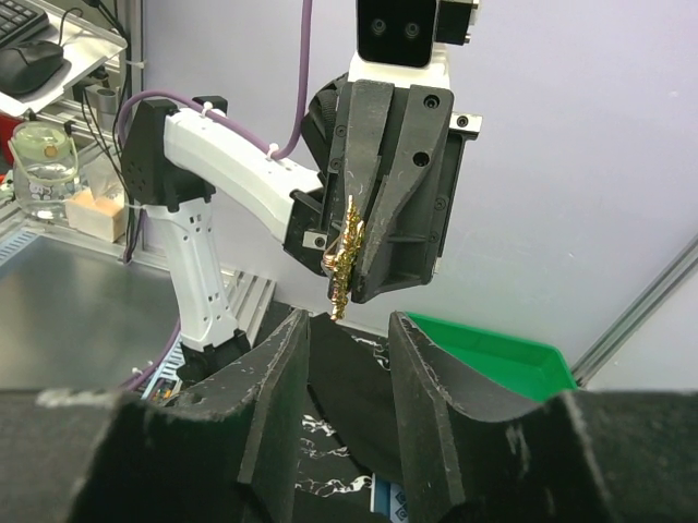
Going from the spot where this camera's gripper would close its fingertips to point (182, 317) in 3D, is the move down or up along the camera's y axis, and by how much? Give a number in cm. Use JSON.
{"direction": "down", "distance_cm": 4.7}

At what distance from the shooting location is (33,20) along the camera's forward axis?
0.59 meters

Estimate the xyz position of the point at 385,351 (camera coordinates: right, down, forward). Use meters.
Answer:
(0.065, 0.172, 0.862)

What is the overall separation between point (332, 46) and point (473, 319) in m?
0.61

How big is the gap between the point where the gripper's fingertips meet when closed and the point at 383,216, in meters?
0.05

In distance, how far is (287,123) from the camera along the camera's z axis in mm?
711

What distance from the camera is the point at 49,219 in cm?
86.8

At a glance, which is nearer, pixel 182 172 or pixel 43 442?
pixel 43 442

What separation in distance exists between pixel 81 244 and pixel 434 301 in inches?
28.56

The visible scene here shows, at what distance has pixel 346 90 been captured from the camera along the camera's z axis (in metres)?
0.23

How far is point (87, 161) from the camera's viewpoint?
0.87m

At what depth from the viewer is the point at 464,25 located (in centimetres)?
22.4

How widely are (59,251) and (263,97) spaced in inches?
19.71

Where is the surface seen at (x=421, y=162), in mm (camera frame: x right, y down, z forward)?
(33, -51, 209)

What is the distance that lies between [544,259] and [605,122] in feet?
0.87

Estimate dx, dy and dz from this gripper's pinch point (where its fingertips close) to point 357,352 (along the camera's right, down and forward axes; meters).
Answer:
(0.009, 0.148, 0.683)

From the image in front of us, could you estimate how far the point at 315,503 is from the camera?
1.923 feet

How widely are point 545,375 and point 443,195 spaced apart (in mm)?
838

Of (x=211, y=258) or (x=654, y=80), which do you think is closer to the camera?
(x=211, y=258)

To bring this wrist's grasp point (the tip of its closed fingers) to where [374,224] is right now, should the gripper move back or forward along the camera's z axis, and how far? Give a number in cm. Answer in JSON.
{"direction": "forward", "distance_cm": 2.8}

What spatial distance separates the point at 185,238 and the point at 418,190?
1.207 ft

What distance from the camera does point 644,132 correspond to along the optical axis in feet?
2.20

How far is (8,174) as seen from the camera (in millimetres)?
861

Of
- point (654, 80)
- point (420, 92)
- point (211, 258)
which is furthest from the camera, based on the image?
point (654, 80)

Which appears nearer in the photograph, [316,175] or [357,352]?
[316,175]

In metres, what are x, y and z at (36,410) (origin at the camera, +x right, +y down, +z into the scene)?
(-0.025, 0.011, 0.034)

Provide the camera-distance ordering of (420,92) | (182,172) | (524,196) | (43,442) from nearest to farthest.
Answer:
(43,442), (420,92), (182,172), (524,196)
